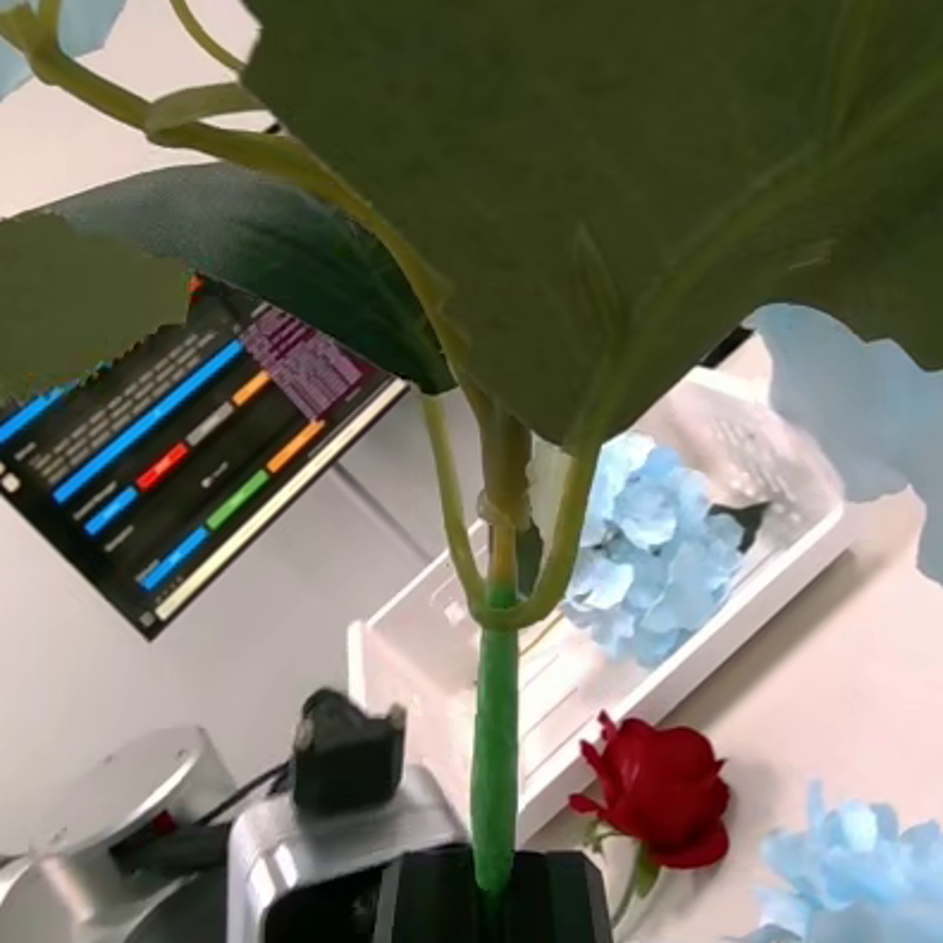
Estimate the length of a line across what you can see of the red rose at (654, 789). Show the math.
Physical size: about 6.1 cm
Edges: (644, 846), (665, 730)
Size in the image = sqrt((665 - 644)^2 + (846 - 730)^2) = 118 px
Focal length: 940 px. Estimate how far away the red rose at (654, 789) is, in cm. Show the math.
Distance from the camera = focal length * physical size / size in the image = 940 * 6.1 / 118 = 48.6 cm
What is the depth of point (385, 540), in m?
2.447
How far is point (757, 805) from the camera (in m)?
0.510
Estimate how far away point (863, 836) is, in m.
0.305
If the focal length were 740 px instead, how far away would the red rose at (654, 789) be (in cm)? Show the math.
Distance from the camera = focal length * physical size / size in the image = 740 * 6.1 / 118 = 38.3 cm
